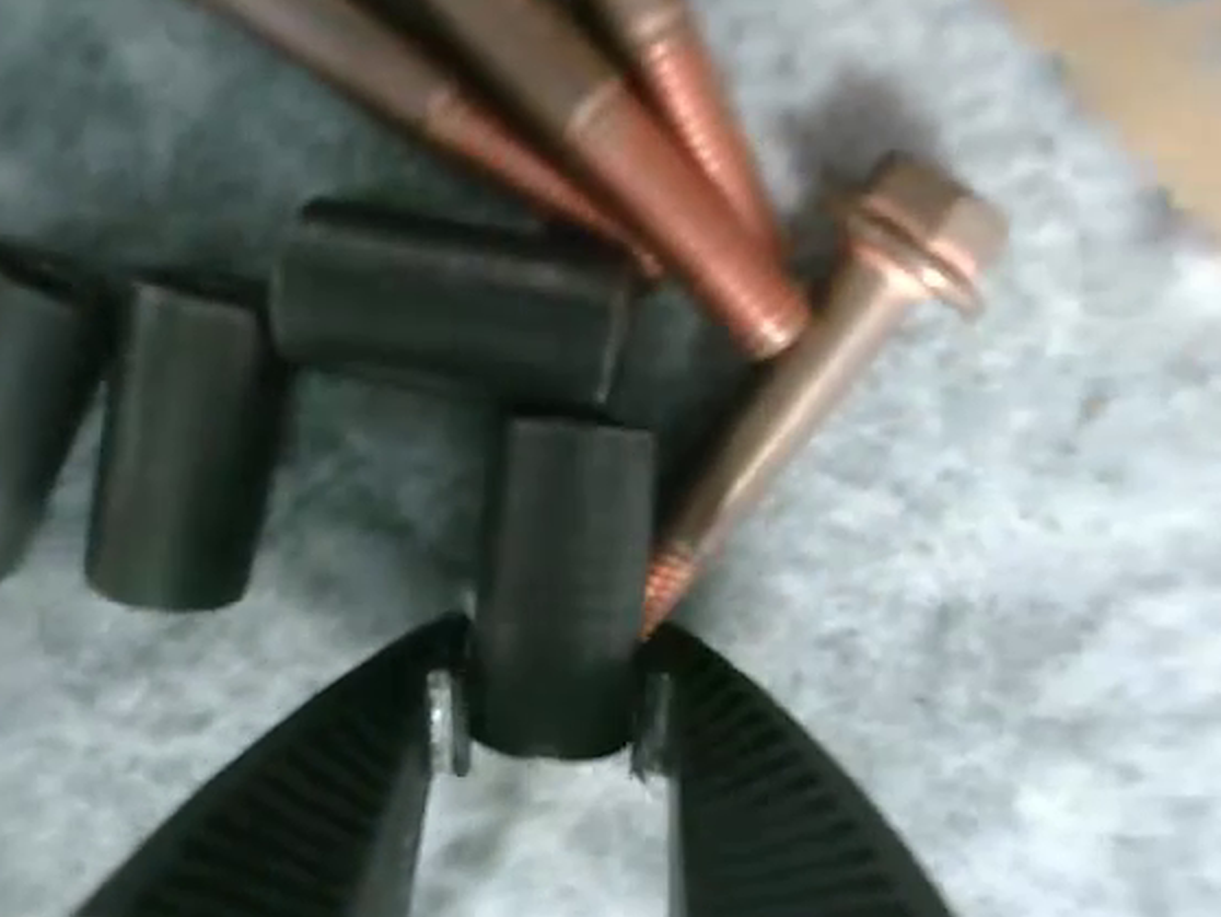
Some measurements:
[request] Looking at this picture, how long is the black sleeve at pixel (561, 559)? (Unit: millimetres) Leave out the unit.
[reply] 34
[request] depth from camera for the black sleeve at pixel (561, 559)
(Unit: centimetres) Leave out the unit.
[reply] 10
